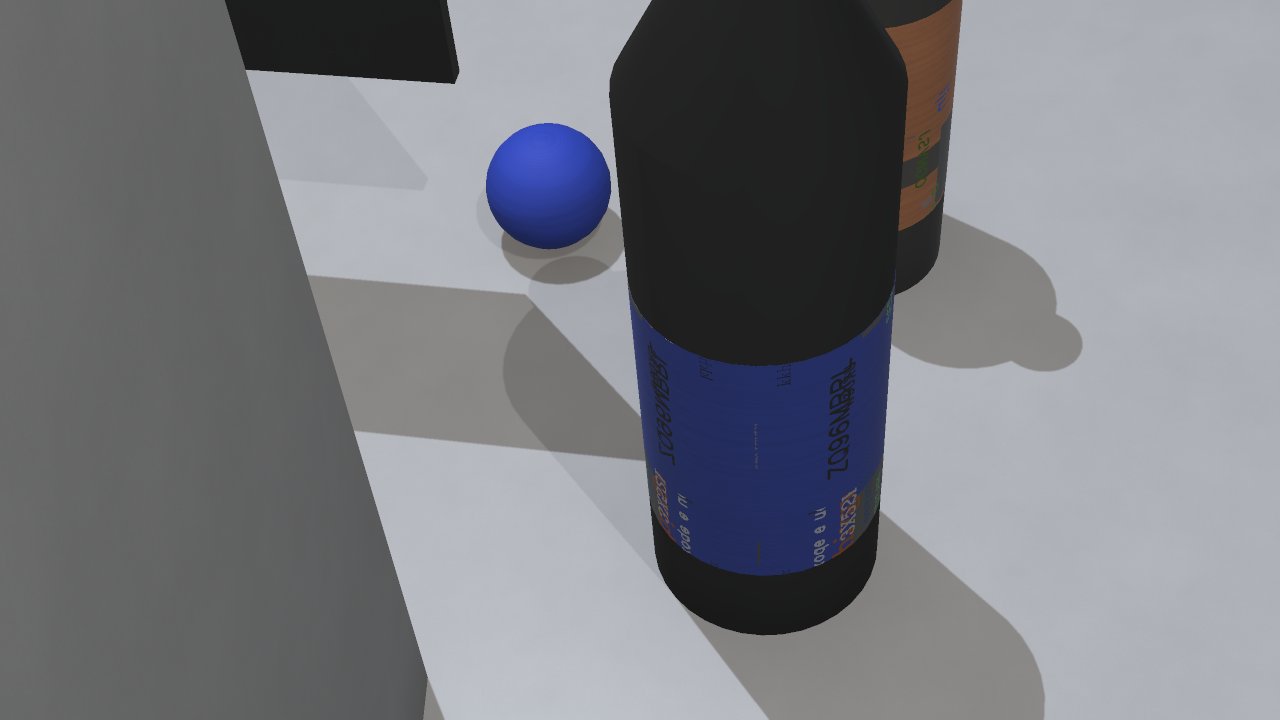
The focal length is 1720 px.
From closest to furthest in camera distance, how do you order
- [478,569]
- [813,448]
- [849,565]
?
[813,448] < [849,565] < [478,569]

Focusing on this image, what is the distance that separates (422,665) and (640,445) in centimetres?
13.7

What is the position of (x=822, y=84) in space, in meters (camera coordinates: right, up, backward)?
(0.050, 0.076, -0.472)

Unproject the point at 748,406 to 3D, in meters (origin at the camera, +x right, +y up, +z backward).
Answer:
(0.035, -0.015, -0.551)

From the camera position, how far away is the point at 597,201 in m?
0.768

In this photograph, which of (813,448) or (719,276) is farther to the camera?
(813,448)

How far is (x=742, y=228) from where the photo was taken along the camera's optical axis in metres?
0.492

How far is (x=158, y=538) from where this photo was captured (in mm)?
356

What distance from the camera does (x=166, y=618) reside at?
0.359 metres

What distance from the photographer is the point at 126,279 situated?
0.342m

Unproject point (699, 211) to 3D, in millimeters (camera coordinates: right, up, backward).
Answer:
(17, 42, -491)

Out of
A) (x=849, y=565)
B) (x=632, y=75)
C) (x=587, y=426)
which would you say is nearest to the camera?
(x=632, y=75)

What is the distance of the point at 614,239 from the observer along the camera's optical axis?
2.619ft

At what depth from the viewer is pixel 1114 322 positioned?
74.4cm

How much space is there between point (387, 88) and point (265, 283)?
45.7 cm

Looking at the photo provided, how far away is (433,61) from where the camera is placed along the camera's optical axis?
69.9 cm

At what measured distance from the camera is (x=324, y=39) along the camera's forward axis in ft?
2.298

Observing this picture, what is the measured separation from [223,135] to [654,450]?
0.778ft

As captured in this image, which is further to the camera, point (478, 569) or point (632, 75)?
point (478, 569)

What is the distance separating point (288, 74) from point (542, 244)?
0.208 m

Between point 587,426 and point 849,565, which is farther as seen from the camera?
point 587,426

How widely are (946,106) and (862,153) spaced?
0.233 m

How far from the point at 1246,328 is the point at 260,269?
466 mm
